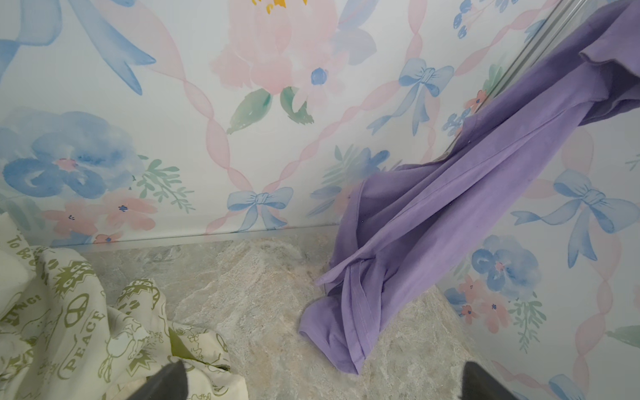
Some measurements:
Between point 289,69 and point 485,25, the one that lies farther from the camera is point 485,25.
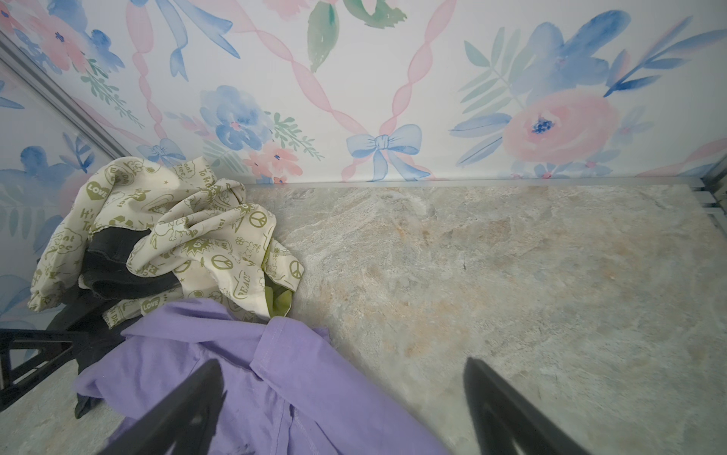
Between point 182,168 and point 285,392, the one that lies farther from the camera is point 182,168.
